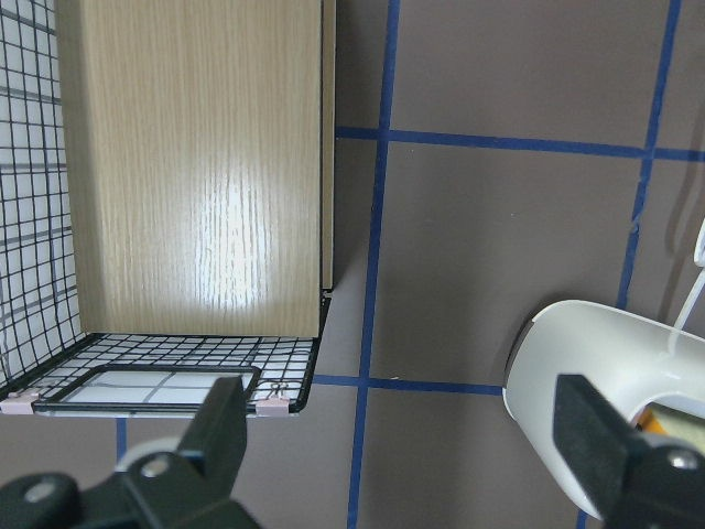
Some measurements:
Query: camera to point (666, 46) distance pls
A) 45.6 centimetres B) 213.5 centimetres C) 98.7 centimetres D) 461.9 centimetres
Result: A)
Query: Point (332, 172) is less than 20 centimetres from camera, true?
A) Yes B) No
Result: B)
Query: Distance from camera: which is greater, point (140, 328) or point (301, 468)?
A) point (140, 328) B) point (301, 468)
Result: B)
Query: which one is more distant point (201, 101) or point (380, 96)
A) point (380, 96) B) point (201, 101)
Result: A)
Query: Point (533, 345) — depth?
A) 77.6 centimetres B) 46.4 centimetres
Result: B)
